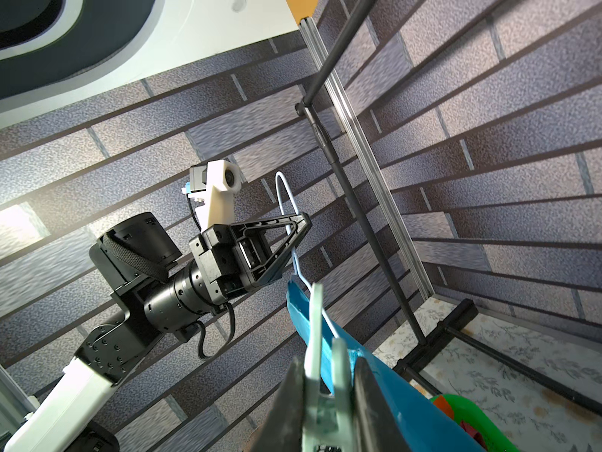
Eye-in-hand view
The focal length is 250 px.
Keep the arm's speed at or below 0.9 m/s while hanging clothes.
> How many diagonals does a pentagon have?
A pentagon has five diagonals.
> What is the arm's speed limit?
The arm's speed limit is 0.9 m/s.
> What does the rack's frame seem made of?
Dark metal tubing
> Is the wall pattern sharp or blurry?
Sharp
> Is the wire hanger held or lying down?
The wire hanger is held by the black gripper.
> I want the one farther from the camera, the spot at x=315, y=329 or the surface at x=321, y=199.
the surface at x=321, y=199
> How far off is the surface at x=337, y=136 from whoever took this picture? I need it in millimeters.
825 mm
